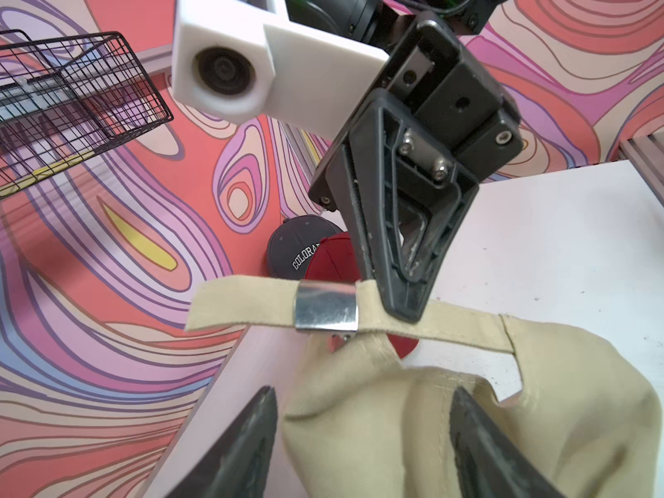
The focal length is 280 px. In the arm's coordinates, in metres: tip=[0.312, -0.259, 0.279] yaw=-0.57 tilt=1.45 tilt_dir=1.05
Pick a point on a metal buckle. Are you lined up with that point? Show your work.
Metal buckle: pixel (326, 307)
Where the gripper would land if lowered straight down: below the picture
Offset right in the picture ≈ -0.001 m
Offset up in the picture ≈ 0.017 m
Picture right, in the arm's axes = (cos(yaw), sin(yaw)) = (cos(-0.57), sin(-0.57)) = (0.842, -0.540)
Picture up, in the arm's axes = (-sin(yaw), cos(yaw)) = (0.540, 0.842)
Move = offset right × picture right + offset up × picture up = -0.001 × (0.842, -0.540) + 0.017 × (0.540, 0.842) = (0.008, 0.015) m
New position = tip + move = (0.312, -0.259) + (0.008, 0.015) = (0.320, -0.244) m
Distance to move = √(0.008² + 0.015²) = 0.017 m
Lined up (within 0.02 m)? 0.017 < 0.02, so yes
